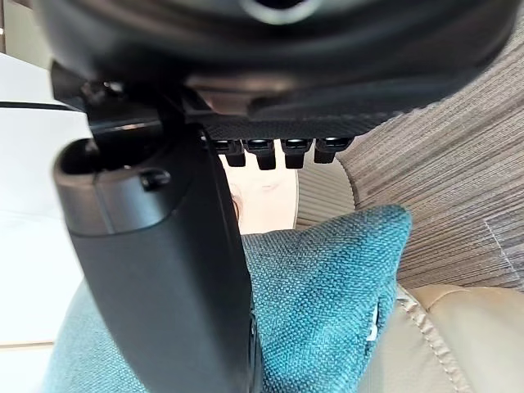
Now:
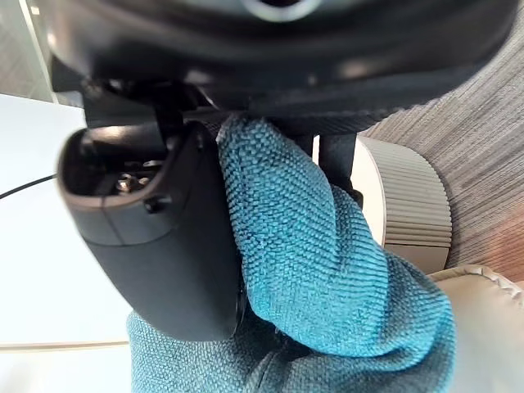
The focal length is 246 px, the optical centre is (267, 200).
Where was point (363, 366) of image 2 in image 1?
out of view
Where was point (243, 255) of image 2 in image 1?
moved
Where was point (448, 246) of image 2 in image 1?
hidden
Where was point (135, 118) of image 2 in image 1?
moved
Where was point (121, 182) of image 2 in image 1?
moved
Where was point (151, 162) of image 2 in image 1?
moved
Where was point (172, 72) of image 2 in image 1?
on the gripper
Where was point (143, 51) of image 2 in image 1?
on the gripper
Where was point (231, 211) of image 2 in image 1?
moved
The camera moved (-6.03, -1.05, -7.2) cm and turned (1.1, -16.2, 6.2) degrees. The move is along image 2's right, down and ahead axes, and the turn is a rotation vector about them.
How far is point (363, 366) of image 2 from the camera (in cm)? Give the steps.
Same point in image 1: out of view, so can't triangulate
Estimated depth ≈ 6.8 cm
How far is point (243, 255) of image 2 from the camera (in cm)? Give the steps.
Same point in image 1: it moved, so can't triangulate
Estimated depth ≈ 6.7 cm
